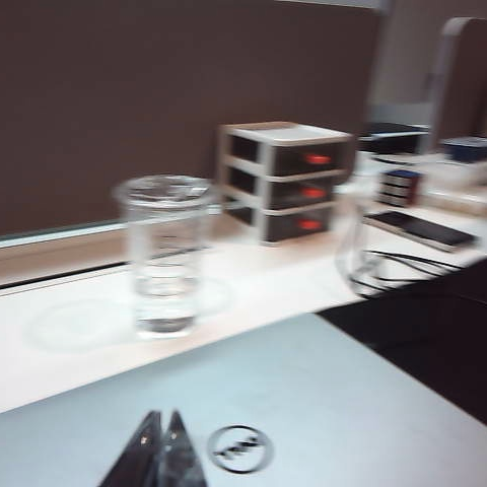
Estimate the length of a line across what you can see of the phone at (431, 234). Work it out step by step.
Real span ≈ 16.7 cm
Edges: (369, 214), (468, 246)
Span in pixels = √((468 - 369)² + (246 - 214)²) = 104 px
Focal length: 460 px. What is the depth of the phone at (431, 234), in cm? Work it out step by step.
Depth = focal length × real span / span in pixels = 460 × 16.7 / 104 = 73.9 cm
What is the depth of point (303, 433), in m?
0.31
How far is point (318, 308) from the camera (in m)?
0.51
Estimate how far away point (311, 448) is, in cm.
30.1
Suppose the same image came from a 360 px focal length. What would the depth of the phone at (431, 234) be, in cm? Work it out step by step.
Depth = focal length × real span / span in pixels = 360 × 16.7 / 104 = 57.8 cm
